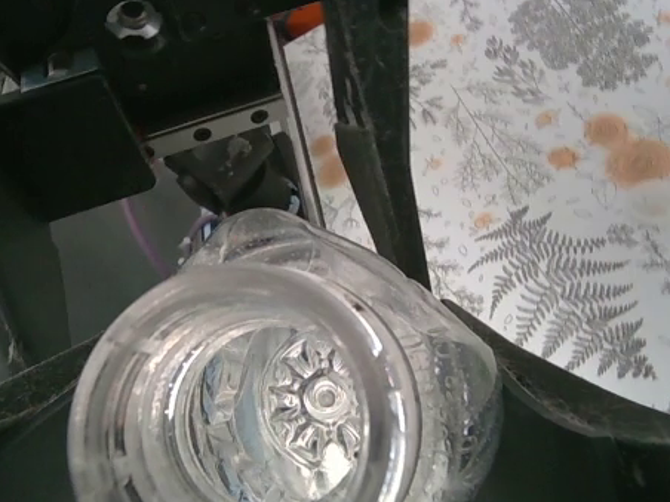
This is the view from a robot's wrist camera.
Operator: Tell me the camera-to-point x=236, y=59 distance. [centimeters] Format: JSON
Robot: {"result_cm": 17.7}
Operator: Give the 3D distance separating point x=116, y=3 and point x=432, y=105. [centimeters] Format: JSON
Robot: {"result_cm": 44.6}
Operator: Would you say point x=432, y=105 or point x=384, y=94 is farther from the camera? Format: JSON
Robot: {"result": "point x=432, y=105"}
